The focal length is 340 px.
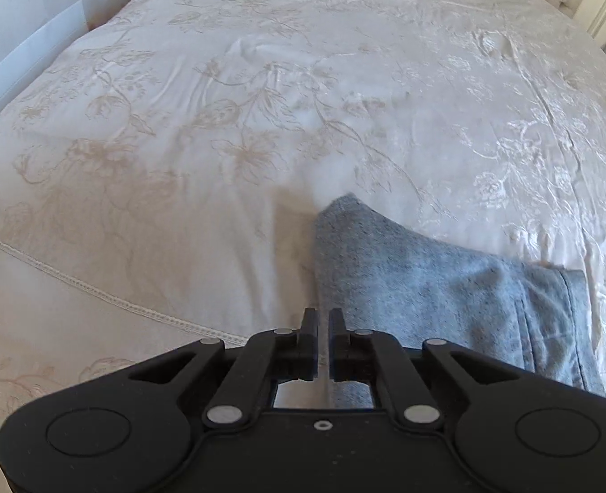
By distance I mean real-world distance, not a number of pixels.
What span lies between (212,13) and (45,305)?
53.7cm

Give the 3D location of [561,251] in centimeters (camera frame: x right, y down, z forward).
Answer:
(34.5, 0.7, 35.0)

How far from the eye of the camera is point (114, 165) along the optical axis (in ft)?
1.01

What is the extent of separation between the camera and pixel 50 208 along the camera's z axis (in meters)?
0.28

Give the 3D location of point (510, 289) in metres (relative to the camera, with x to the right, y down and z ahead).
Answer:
(0.194, 0.041, 0.269)

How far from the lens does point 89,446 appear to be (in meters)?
0.05

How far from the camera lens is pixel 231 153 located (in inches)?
13.30

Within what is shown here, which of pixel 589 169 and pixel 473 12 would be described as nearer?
pixel 589 169

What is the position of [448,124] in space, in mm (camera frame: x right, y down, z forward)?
(201, -172, 416)

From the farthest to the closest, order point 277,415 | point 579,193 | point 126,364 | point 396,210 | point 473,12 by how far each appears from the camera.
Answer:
point 473,12
point 579,193
point 396,210
point 126,364
point 277,415

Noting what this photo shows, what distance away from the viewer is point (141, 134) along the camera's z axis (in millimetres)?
332

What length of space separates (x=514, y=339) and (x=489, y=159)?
10.30 inches

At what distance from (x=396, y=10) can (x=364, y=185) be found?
0.57 metres

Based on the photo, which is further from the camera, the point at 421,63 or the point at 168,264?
the point at 421,63

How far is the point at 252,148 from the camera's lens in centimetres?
34.4

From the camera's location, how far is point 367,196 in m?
0.34

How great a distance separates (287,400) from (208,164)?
0.24 metres

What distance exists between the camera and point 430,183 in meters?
0.36

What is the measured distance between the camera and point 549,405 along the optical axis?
5.1 cm

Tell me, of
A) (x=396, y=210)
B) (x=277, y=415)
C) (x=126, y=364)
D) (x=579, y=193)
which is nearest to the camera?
(x=277, y=415)

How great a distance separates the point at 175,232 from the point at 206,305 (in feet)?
0.24

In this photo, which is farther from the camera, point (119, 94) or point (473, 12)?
point (473, 12)

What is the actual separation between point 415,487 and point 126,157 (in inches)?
14.57
